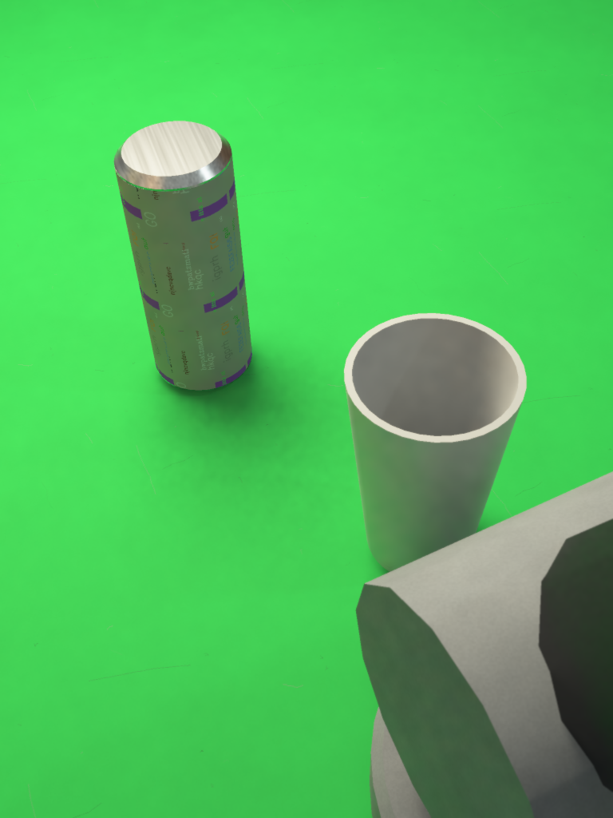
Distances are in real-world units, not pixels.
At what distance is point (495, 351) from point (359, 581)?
0.122m

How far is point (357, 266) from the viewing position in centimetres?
57.2

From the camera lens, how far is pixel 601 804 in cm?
22.4

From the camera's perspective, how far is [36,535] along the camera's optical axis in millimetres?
444

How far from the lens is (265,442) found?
479mm

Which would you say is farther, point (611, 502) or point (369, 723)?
point (369, 723)

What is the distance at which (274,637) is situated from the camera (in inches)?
15.93

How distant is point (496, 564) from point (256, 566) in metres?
0.191

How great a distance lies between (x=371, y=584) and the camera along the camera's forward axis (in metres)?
0.273

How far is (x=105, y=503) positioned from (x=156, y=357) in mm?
87

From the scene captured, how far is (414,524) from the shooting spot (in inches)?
15.09

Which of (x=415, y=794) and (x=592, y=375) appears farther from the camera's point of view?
(x=592, y=375)

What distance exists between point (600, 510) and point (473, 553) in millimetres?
39

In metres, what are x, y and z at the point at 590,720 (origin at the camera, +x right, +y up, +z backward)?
(0.063, -0.069, -0.210)

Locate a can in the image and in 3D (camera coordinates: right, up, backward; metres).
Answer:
(187, 252), at (-0.055, 0.072, -0.432)

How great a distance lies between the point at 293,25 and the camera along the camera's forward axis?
2.591ft

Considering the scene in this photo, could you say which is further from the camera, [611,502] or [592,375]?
[592,375]

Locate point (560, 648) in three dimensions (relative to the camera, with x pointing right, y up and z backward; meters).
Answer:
(0.060, -0.056, -0.221)
